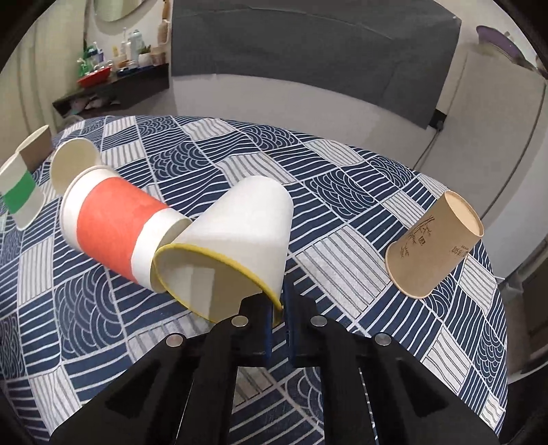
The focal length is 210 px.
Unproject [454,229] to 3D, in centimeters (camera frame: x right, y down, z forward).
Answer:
(13.2, 0.1, 11.2)

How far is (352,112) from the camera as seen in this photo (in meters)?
0.705

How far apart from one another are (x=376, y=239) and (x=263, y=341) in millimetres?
172

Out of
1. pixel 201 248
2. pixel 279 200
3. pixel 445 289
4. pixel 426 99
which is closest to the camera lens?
pixel 201 248

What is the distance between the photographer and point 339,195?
0.237m

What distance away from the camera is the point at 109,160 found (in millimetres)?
232

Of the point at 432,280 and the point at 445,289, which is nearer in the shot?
the point at 432,280

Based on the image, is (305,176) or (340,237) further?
(305,176)

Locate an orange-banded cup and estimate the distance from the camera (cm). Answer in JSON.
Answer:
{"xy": [116, 229], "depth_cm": 9.7}

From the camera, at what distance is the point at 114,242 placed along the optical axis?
9.6 cm

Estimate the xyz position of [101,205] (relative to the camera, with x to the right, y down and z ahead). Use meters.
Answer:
(-0.104, -0.014, 0.096)

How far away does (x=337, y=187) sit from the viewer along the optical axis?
0.811 ft

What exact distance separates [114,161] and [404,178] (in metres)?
0.456

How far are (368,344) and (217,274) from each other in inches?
3.71

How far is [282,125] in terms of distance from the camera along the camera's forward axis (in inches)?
32.26

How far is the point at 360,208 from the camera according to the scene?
0.228 metres

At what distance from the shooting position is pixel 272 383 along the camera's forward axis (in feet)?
0.352

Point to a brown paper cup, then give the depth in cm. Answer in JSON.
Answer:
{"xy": [433, 243], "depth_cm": 13.0}

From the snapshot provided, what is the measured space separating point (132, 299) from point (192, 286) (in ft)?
0.191
